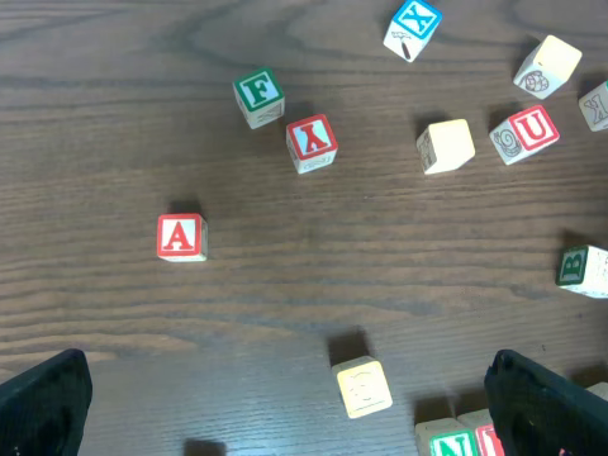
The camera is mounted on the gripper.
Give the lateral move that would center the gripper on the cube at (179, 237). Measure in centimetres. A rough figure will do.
I'd say 7 centimetres left.

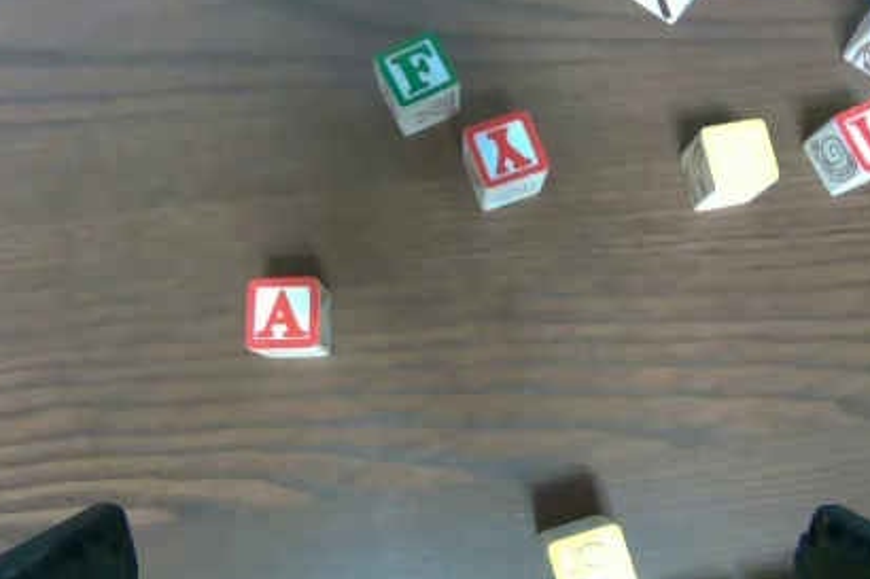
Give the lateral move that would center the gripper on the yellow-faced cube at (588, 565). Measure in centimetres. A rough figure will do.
I'd say 5 centimetres right.

